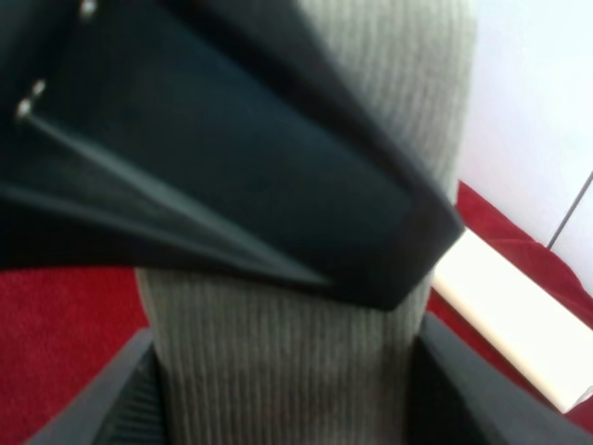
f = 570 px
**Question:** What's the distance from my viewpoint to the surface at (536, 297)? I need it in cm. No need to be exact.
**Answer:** The surface at (536, 297) sits about 37cm away.

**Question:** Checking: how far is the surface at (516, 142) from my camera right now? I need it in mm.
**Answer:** Depth: 497mm.

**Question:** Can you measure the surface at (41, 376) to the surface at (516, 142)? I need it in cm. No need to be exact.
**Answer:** 41cm or so.

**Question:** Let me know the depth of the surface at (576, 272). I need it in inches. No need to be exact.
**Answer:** Depth: 18in.

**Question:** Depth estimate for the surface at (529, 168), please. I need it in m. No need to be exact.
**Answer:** 0.49m.

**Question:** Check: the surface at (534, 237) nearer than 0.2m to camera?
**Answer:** No

